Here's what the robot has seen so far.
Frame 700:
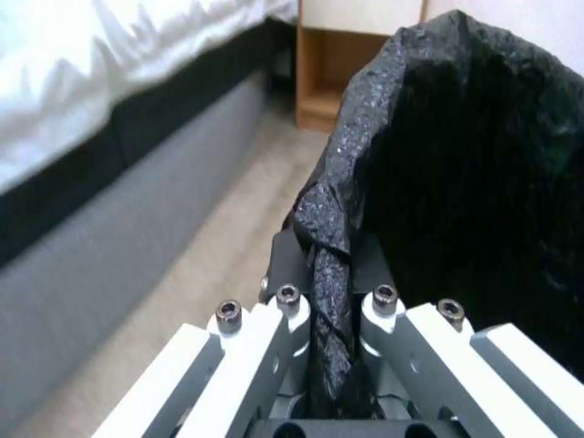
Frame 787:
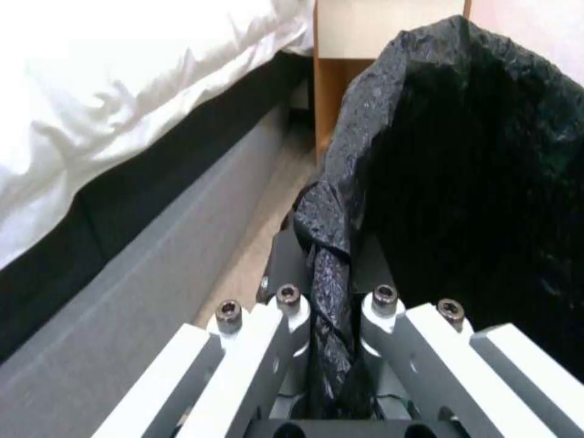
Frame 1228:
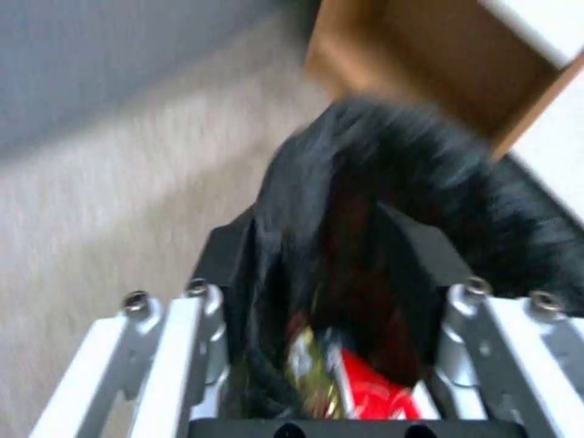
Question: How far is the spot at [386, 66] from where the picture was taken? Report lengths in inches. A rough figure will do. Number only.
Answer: 27

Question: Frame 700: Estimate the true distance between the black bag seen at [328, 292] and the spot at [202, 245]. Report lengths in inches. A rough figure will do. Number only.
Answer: 26

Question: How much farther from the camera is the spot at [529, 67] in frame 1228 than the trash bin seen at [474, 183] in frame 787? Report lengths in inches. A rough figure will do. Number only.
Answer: 18

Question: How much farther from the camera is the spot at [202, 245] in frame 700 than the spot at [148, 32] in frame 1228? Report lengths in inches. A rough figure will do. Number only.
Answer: 10

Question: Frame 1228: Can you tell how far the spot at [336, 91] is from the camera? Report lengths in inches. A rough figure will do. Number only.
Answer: 26

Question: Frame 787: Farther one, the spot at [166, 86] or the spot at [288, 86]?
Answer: spot at [288, 86]

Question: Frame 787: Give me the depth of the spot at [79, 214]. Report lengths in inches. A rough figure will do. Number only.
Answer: 16

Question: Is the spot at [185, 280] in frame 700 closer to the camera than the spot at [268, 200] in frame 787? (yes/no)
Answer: Yes

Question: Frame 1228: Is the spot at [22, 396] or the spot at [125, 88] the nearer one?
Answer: spot at [22, 396]

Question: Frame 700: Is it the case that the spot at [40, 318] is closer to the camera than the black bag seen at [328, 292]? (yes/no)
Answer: No

